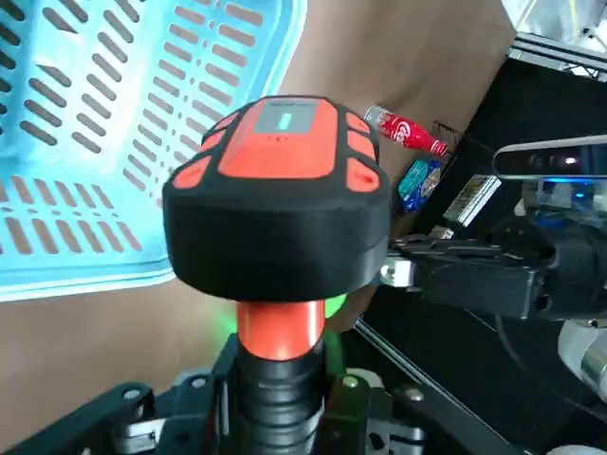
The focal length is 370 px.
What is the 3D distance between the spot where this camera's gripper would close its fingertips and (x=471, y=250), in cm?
16.1

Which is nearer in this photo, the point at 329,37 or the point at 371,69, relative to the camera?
the point at 329,37

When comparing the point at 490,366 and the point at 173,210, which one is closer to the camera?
the point at 173,210

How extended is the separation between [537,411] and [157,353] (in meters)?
1.13

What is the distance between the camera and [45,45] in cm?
34.7

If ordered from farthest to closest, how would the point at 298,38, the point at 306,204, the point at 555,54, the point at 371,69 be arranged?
the point at 555,54 > the point at 371,69 > the point at 298,38 > the point at 306,204

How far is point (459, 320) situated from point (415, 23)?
95.3cm

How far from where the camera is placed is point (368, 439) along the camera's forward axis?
0.09 m

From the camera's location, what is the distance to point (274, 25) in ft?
1.03

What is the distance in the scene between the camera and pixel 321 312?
123mm

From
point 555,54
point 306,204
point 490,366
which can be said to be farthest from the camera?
point 490,366

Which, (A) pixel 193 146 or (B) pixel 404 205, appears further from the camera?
(B) pixel 404 205

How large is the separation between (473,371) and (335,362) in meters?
1.33

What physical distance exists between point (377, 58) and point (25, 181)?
0.62 m

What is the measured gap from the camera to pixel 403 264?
0.796 ft

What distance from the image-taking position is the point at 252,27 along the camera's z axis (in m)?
0.33

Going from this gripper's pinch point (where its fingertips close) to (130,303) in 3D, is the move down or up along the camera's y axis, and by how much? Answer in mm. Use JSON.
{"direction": "down", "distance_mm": 65}

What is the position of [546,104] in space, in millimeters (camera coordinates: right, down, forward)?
(697, -370, 1052)

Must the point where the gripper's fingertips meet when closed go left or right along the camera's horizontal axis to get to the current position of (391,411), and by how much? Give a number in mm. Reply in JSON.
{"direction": "right", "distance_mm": 32}

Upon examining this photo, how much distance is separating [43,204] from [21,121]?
9.0 cm

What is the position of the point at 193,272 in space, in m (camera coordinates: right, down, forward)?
(-0.030, 0.011, 0.099)

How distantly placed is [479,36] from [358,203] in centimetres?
109.6

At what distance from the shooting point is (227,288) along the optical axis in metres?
0.10

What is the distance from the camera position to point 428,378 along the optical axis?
4.434ft

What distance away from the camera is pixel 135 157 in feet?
1.40

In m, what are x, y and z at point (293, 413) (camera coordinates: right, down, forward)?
(-0.004, 0.061, 0.124)

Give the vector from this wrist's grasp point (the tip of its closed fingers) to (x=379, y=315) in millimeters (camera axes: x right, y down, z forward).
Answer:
(305, 277, 1306)
